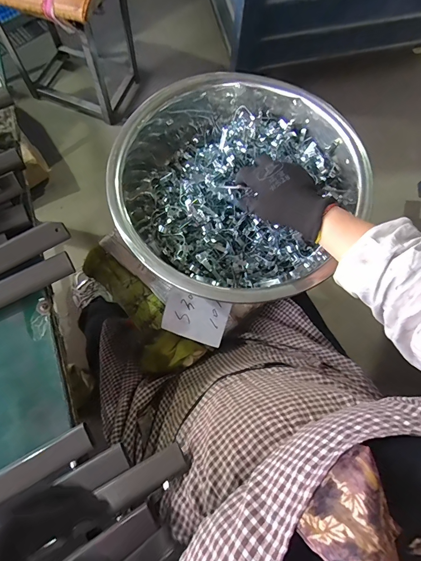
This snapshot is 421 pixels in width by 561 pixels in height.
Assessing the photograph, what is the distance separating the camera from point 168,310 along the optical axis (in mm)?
523

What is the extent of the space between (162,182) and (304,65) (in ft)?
3.805

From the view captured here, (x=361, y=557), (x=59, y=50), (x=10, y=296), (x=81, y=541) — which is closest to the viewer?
(x=361, y=557)

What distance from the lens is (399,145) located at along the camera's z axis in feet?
4.211

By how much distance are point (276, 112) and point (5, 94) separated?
1.371ft

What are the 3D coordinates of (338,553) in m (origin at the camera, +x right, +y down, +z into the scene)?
(0.059, 0.125, 0.152)

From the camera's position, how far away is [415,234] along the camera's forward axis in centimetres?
37.4

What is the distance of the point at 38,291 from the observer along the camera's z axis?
40.1 centimetres

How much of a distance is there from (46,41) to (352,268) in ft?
5.303

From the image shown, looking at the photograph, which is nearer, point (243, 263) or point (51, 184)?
point (243, 263)

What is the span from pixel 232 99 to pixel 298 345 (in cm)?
45.5

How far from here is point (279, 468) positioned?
21.9 centimetres

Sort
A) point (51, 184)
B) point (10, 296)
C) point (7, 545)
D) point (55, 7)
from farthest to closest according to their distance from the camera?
point (51, 184), point (55, 7), point (10, 296), point (7, 545)

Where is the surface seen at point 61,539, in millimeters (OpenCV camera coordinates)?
(-103, 180, 231)

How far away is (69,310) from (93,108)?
2.669ft

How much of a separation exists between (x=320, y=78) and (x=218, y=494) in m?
1.577

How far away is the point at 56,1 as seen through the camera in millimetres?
878

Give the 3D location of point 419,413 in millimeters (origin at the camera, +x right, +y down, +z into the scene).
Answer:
(140, 89, 222)

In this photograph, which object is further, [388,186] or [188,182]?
[388,186]

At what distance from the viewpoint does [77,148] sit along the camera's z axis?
4.242 feet

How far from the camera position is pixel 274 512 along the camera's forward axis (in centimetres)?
19.5

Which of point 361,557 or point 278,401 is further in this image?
point 278,401

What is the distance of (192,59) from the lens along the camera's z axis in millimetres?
1460
